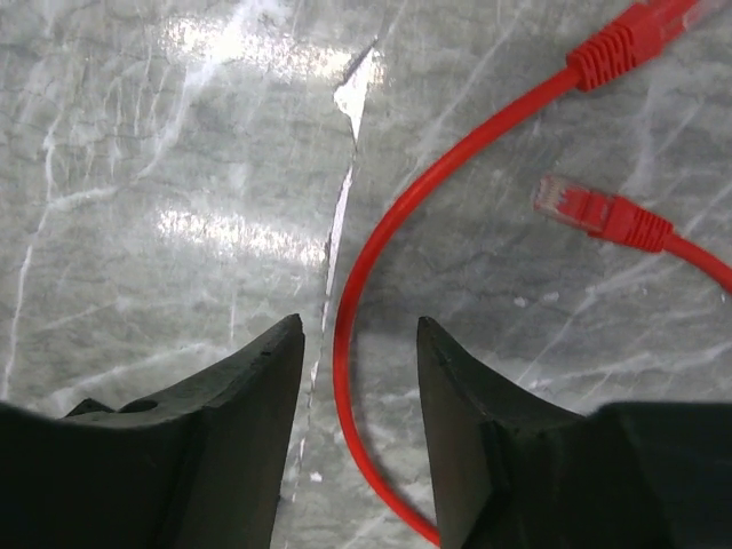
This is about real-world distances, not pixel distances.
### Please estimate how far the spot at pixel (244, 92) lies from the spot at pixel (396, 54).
50 mm

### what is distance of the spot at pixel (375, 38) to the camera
135 mm

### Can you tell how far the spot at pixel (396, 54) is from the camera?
136 mm

